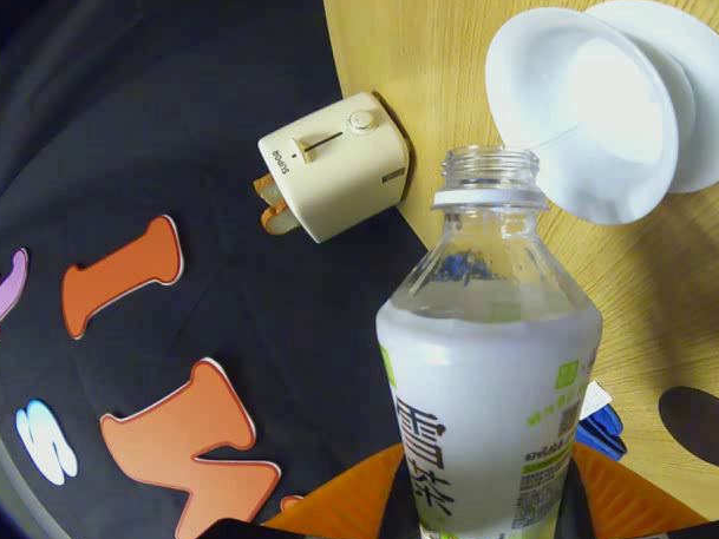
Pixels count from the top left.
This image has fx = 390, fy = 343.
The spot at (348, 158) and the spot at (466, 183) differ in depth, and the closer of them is the spot at (466, 183).
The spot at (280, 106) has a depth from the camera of 59.4 cm.
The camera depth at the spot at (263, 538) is 6.7 cm.
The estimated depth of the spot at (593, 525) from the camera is 6.0 cm.
